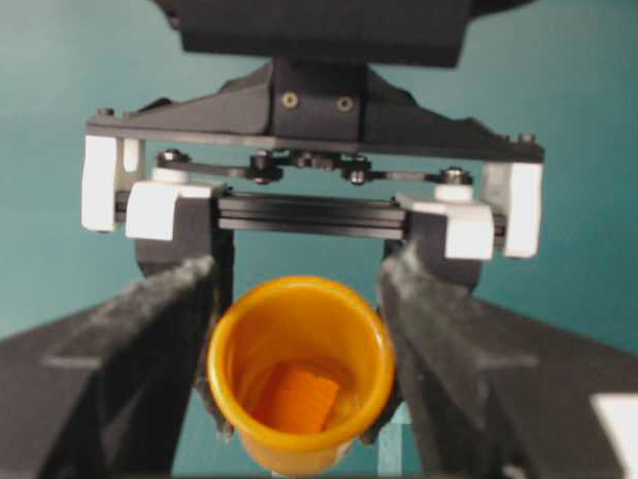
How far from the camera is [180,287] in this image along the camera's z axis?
0.13m

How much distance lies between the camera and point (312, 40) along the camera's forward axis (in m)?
0.10

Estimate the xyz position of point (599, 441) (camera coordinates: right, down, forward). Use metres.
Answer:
(0.032, 0.023, 0.078)

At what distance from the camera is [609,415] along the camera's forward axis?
0.08 meters

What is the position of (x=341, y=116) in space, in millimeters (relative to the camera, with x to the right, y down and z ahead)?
(5, -28, 157)

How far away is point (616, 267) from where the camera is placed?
411 millimetres

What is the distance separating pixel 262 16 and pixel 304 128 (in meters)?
0.06

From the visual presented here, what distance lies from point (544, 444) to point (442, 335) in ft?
0.09

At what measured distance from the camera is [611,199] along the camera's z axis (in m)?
0.44

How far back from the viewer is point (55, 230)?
39.8cm

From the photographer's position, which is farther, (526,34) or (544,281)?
(526,34)

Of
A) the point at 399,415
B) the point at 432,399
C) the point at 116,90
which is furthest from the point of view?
the point at 116,90

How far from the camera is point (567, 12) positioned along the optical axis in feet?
1.77

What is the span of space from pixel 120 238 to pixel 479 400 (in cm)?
34.1

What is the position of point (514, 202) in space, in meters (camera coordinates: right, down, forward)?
(0.046, -0.009, 0.162)

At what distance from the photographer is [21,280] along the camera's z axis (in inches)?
14.90

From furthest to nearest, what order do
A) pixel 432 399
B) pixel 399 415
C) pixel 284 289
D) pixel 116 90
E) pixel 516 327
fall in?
1. pixel 116 90
2. pixel 399 415
3. pixel 284 289
4. pixel 432 399
5. pixel 516 327

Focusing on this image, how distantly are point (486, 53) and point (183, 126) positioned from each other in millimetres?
397

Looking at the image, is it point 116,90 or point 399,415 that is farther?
point 116,90

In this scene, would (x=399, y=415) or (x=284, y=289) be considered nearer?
(x=284, y=289)

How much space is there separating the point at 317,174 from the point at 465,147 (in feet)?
0.91

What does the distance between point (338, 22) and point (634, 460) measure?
72 millimetres

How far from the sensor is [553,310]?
39.2cm
